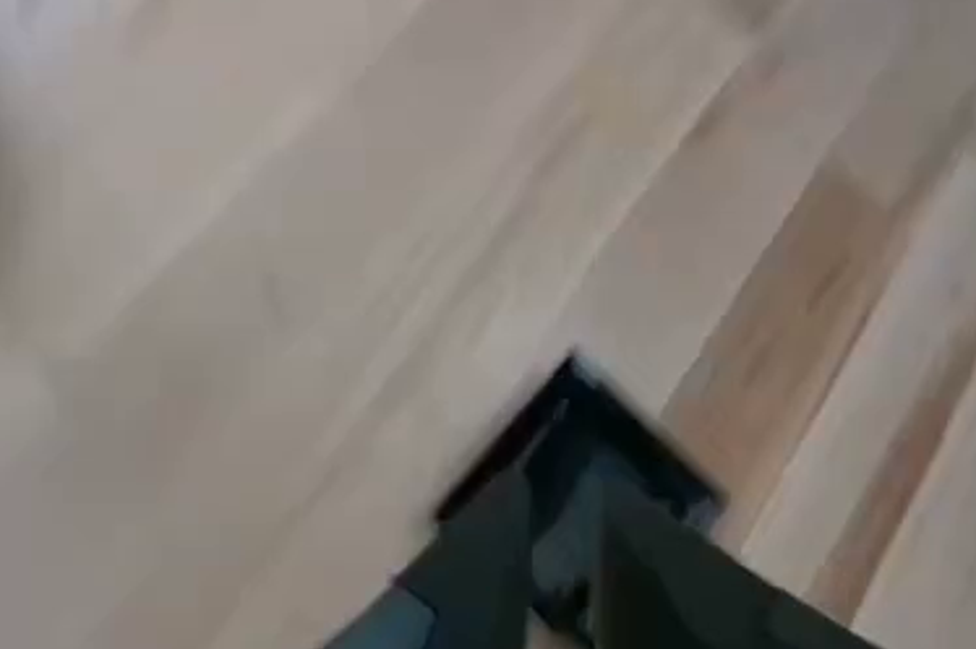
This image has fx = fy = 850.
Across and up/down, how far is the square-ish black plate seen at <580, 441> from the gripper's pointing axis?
Right 0.5 inches / down 1.7 inches.
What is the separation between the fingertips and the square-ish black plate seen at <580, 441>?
5.0 inches.
